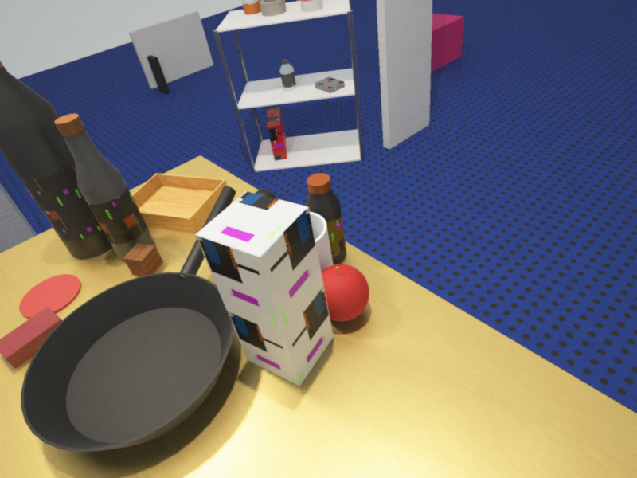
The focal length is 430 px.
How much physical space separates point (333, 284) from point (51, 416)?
339 millimetres

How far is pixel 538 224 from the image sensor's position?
60.87 inches

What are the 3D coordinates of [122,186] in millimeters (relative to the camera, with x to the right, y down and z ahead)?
(-285, -76, 630)

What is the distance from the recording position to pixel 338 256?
24.31 inches

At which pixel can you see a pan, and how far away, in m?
(130, 359), 0.537 m

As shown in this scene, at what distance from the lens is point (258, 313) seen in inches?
16.67

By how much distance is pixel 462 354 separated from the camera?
1.583 ft

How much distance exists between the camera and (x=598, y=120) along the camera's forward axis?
2030 millimetres

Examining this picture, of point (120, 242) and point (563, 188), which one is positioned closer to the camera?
point (120, 242)

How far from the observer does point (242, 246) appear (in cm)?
37.0

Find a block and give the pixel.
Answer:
(28, 337)

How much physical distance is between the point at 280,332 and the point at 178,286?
22.6cm

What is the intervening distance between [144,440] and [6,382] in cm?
24.0

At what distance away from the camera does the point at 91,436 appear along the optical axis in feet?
1.53

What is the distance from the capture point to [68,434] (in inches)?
17.91

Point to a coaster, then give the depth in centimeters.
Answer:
(50,295), 65.2 centimeters

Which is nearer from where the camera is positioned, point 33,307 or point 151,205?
point 33,307

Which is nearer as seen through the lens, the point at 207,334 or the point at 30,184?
the point at 207,334

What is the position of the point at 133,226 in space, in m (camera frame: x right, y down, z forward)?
(-0.281, -0.019, 0.660)

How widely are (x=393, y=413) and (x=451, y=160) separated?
1675 millimetres
